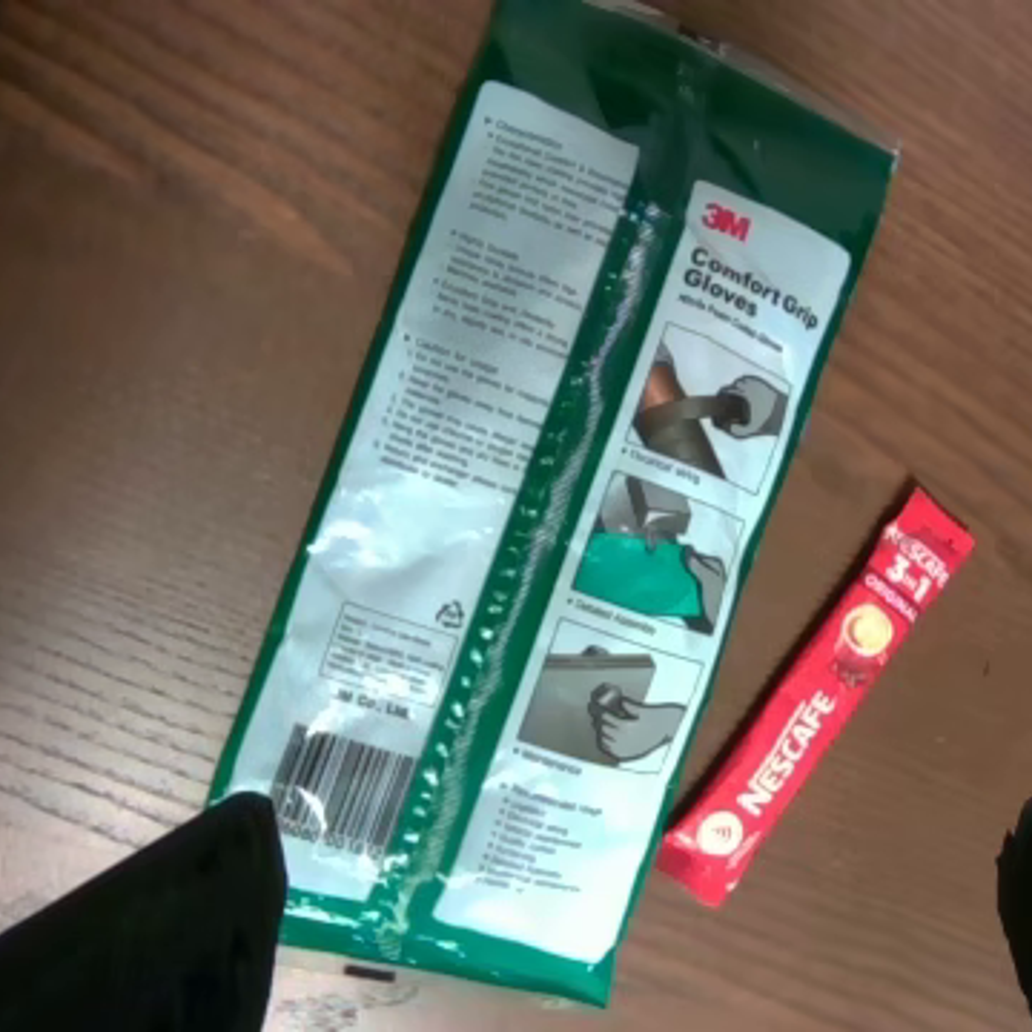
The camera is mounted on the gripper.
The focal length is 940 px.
### In the image, is the barcode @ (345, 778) up or down from the green packet?
down

### Left or right: which way does the green packet travel to reach the barcode in this shot?
left

### Is the 5 cm finger gap too small to fit the barcode?
no

